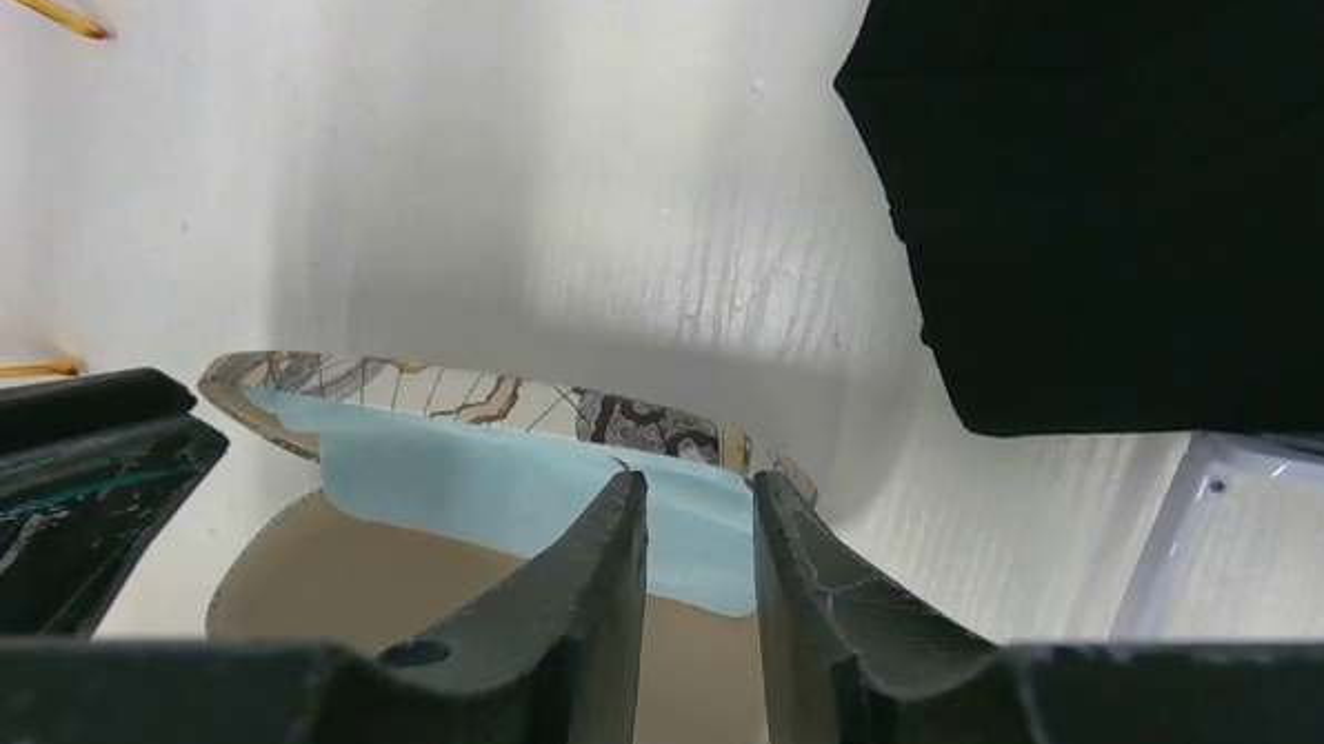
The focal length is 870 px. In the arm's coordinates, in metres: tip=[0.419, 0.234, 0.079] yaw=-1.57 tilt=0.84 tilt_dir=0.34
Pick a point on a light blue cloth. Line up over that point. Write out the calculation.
Light blue cloth: at (496, 487)
Going straight down, the gripper lands at: (734, 466)
Offset right in the picture ≈ -0.077 m
Offset up in the picture ≈ -0.018 m
Picture right, in the arm's axes = (cos(yaw), sin(yaw)) = (cos(-1.57), sin(-1.57)) = (0.001, -1.000)
Picture up, in the arm's axes = (-sin(yaw), cos(yaw)) = (1.000, 0.001)
Move = offset right · picture right + offset up · picture up = -0.077 · (0.001, -1.000) + (-0.018) · (1.000, 0.001) = (-0.018, 0.077) m
New position = tip + move = (0.419, 0.234) + (-0.018, 0.077) = (0.401, 0.311) m
Distance to move = √((-0.018)² + 0.077²) = 0.079 m
Lined up already (within 0.02 m)? 0.079 ≥ 0.02, so no
